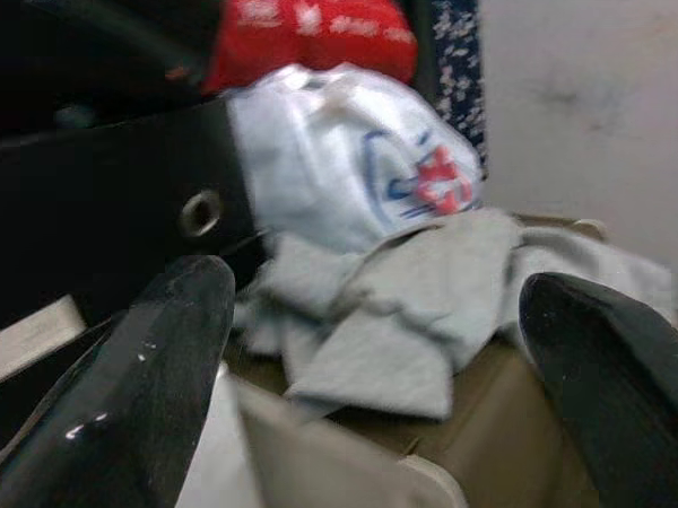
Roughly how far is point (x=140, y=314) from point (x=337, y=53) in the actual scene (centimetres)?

roughly 44.8 centimetres

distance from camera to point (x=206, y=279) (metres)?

roughly 0.084 metres

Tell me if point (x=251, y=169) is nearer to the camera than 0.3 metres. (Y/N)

N

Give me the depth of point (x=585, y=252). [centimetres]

roughly 35.0 centimetres

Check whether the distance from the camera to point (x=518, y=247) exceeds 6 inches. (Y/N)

Y

